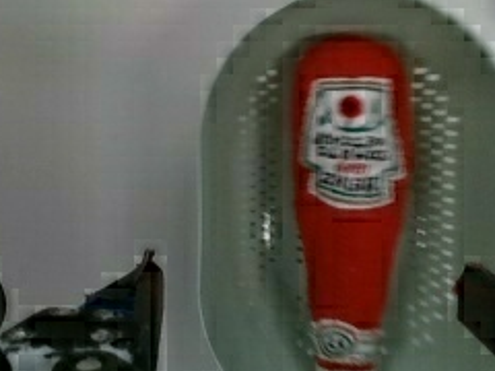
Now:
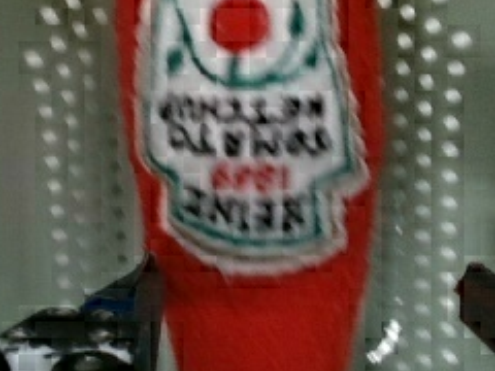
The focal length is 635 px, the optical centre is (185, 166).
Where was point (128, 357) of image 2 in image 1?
on the gripper
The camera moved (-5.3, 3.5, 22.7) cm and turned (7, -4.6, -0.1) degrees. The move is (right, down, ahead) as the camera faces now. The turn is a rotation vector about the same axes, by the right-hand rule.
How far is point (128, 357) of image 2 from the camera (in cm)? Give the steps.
Same point in image 1: it moves with the camera, so can't triangulate
Depth by eye: about 10.7 cm
